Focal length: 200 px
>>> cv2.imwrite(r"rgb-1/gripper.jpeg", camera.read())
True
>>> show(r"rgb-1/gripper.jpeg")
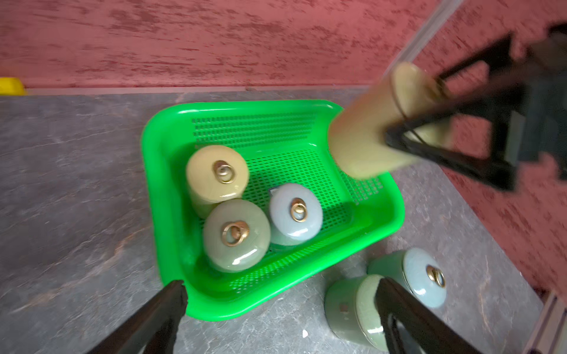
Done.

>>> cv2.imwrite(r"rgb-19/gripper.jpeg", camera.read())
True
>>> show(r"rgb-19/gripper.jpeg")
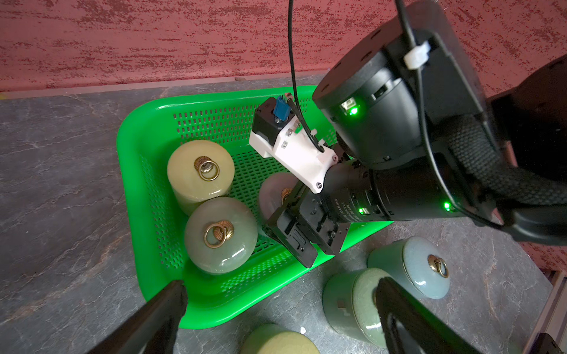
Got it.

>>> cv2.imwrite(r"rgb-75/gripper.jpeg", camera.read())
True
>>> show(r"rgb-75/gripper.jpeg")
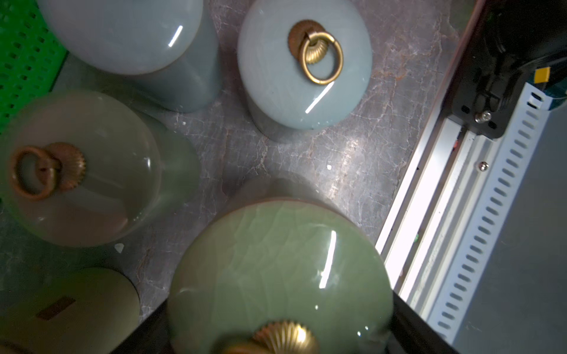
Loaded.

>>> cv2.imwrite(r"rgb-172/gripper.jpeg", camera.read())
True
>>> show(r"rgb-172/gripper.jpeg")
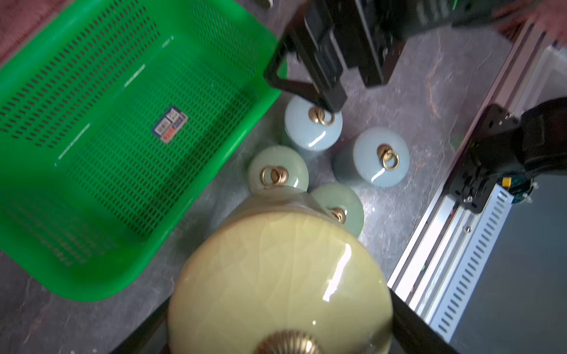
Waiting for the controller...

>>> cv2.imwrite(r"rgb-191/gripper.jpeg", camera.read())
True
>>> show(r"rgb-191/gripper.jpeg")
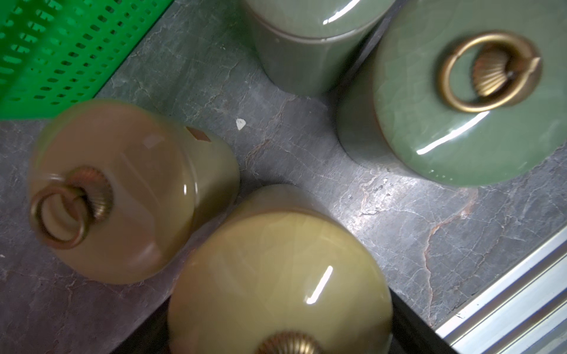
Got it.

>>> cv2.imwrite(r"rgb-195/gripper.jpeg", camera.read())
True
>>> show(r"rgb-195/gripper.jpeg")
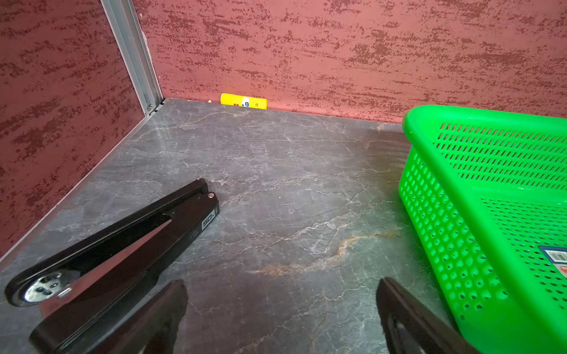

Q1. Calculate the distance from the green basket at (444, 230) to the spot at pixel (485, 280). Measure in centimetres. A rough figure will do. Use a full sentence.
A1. The vector from the green basket at (444, 230) to the spot at pixel (485, 280) has a length of 5 cm.

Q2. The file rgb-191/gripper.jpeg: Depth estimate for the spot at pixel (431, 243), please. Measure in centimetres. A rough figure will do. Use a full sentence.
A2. Along the camera's viewing axis, the spot at pixel (431, 243) is 17 cm out.

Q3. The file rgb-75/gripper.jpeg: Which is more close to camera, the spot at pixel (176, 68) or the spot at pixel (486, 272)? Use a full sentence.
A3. Between the spot at pixel (176, 68) and the spot at pixel (486, 272), the lens is nearest to the spot at pixel (176, 68).

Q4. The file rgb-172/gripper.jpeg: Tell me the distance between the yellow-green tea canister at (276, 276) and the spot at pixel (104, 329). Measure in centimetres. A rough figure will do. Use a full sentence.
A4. Taking depth into account, the yellow-green tea canister at (276, 276) and the spot at pixel (104, 329) are 39 cm apart.

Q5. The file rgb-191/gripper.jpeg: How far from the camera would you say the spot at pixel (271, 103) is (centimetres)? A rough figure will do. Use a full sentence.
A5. The scene depth at the spot at pixel (271, 103) is 17 cm.

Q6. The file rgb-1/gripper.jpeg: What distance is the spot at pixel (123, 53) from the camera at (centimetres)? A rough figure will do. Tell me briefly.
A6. The depth of the spot at pixel (123, 53) is 36 cm.

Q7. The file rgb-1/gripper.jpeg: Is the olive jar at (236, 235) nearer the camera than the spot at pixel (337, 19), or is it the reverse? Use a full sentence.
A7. Measured from the camera, the closer of the olive jar at (236, 235) and the spot at pixel (337, 19) is the olive jar at (236, 235).

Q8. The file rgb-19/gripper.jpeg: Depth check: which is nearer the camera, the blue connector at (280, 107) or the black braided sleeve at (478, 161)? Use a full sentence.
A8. Between the blue connector at (280, 107) and the black braided sleeve at (478, 161), the one more in the foreground is the black braided sleeve.

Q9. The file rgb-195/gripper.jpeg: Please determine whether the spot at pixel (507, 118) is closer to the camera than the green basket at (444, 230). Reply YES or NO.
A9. NO

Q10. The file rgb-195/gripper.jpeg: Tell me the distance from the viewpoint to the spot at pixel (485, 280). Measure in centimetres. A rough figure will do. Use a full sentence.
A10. Seen from the camera, the spot at pixel (485, 280) lies at a depth of 14 cm.

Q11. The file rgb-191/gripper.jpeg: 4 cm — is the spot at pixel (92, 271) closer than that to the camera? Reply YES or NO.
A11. NO

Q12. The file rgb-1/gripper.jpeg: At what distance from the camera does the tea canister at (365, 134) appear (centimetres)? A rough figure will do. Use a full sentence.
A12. Along the camera's viewing axis, the tea canister at (365, 134) is 19 cm out.

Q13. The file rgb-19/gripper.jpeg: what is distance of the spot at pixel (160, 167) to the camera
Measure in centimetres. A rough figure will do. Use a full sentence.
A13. The range from the camera to the spot at pixel (160, 167) is 30 cm.

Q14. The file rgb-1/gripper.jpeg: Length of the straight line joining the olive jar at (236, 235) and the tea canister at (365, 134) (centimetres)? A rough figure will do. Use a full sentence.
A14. The straight-line distance between the olive jar at (236, 235) and the tea canister at (365, 134) is 17 cm.

